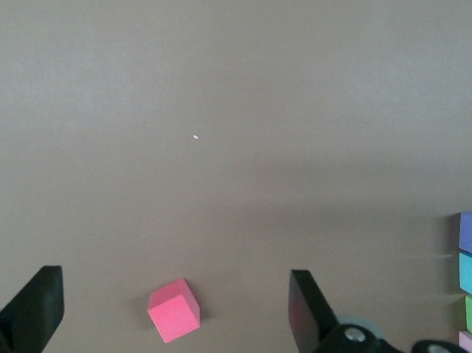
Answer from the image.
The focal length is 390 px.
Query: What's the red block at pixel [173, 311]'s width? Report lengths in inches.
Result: Approximately 3.0 in.
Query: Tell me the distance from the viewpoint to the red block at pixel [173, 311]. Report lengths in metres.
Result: Approximately 0.583 m.
